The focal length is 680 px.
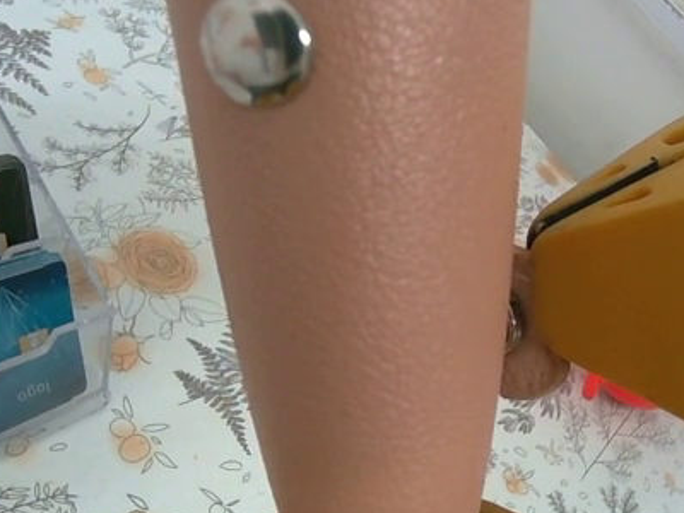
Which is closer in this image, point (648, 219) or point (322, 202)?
point (322, 202)

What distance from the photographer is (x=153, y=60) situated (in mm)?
431

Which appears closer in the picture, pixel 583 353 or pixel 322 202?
pixel 322 202

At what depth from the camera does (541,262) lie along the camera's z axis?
8.5cm

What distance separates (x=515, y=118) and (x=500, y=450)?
1.170 ft

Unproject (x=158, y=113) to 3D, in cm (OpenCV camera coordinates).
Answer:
(-10.7, -8.3, 40.2)

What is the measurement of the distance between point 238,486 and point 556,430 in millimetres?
222

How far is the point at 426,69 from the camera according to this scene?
0.138 ft

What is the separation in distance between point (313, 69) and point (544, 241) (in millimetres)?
52

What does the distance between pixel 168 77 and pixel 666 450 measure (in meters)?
0.422

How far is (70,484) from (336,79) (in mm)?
250

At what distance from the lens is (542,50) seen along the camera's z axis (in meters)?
0.774

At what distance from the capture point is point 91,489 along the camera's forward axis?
25.2 centimetres

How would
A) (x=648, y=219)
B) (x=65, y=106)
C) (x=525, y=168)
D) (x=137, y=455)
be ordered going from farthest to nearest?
(x=525, y=168) > (x=65, y=106) > (x=137, y=455) > (x=648, y=219)

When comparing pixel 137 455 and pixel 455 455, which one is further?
pixel 137 455

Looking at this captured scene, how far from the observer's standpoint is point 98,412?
272 mm

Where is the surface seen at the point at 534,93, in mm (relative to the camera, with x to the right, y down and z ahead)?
(227, -192, 790)

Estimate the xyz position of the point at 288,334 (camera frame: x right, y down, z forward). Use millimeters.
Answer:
(-4, 5, 47)

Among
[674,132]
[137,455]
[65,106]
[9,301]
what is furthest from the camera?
[65,106]

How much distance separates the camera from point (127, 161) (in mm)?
366

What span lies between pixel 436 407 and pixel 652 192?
0.044 meters

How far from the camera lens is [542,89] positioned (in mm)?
783

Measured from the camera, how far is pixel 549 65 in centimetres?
77.2
